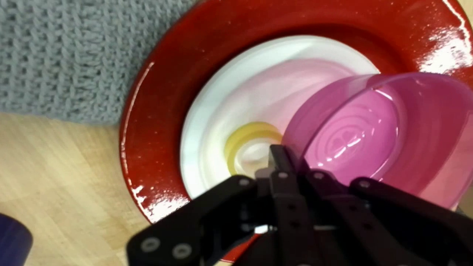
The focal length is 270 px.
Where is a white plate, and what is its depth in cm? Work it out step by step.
Position in the image: (314, 46)
Edge pixels: (180, 169), (336, 40)
Span in pixels = √((336 − 180)² + (169 − 40)²) = 202 px
Physical span ≈ 13.1 cm
Depth = focal length × physical span / span in pixels = 270 × 13.1 / 202 = 17.5 cm
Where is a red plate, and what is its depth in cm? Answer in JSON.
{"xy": [159, 111], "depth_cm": 16.9}
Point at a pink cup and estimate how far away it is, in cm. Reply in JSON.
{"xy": [351, 125], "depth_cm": 18.7}
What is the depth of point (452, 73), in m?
0.188
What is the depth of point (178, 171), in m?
0.201
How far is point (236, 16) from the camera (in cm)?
14.6
